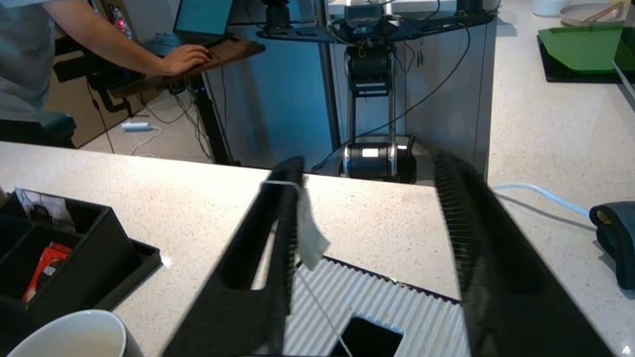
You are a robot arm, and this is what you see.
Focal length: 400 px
1. how much deeper in the frame is point <281, 150> than point <111, 73>
[meters]
0.66
2. In this picture, how far from the camera is point <580, 36> (meters)?
0.85
3. Which of point <369, 80> or point <431, 111> is the shorter distance from the camera?
point <369, 80>
